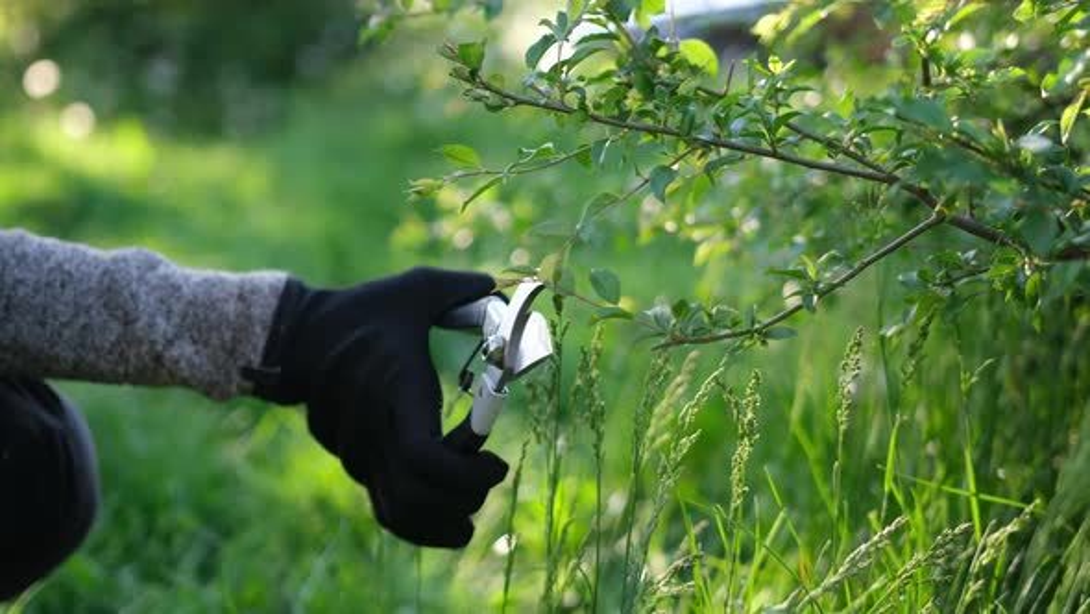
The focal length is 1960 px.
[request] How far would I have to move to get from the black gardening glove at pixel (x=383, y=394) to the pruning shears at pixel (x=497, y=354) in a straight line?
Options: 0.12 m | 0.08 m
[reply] 0.12 m
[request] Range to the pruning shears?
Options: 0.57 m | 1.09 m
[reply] 1.09 m
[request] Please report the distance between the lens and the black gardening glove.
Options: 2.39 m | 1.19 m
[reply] 1.19 m
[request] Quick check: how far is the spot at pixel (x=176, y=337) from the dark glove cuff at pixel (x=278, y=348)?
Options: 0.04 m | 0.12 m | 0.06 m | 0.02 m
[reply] 0.06 m
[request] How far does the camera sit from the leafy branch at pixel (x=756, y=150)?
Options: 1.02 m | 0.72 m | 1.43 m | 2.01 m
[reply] 1.02 m
